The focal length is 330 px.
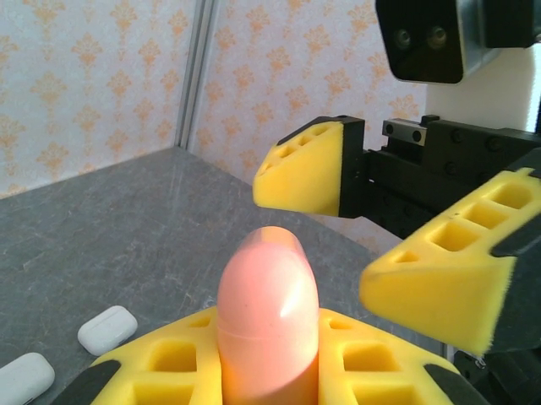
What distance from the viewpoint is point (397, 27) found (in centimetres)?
14.2

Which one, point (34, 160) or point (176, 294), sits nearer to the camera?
point (176, 294)

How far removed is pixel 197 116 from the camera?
0.864 m

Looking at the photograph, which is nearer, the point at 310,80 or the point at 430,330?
the point at 430,330

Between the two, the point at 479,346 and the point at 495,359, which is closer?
the point at 479,346

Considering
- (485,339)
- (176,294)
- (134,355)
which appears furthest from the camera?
(176,294)

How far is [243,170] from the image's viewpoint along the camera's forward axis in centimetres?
86.3

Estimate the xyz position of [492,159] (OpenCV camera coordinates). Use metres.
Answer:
(0.092, -0.018, 0.134)

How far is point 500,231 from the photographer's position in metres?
0.091

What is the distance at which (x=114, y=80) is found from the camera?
0.644m

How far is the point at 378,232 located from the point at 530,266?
688 mm

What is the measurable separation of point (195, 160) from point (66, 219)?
0.356 meters

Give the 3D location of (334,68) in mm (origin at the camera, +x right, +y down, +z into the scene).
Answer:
(138, -274, 673)

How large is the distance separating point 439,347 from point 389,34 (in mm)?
542

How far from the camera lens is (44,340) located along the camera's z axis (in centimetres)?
36.6

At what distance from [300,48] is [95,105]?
425mm

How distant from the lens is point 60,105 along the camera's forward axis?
1.874ft

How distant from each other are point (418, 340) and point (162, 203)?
507 millimetres

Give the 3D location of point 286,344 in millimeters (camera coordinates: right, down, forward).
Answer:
(4, 26, 60)

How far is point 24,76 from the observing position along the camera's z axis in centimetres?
50.2

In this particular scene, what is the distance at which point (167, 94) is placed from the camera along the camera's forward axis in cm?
78.8

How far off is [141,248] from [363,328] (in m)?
0.503

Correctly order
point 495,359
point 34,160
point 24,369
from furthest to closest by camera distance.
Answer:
point 34,160
point 495,359
point 24,369
